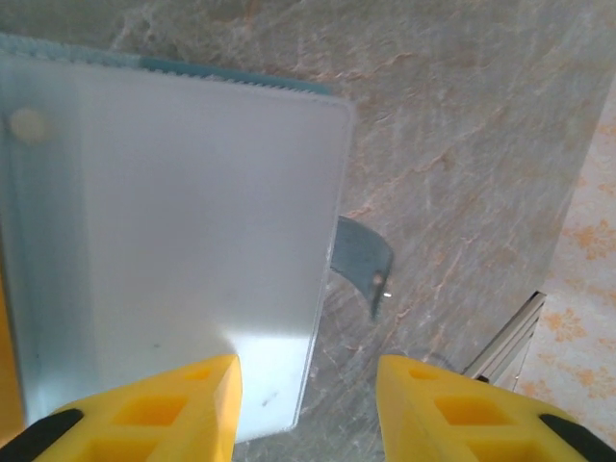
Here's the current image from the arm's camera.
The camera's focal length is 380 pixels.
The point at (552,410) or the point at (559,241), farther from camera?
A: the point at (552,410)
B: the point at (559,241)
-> B
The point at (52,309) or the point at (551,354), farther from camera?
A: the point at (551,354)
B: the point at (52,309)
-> A
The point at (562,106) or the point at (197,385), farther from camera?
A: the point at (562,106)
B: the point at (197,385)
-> A
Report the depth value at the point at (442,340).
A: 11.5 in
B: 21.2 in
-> A
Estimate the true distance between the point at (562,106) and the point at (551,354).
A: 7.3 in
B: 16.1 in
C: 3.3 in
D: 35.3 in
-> B
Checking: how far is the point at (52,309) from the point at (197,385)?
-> 1.4 in
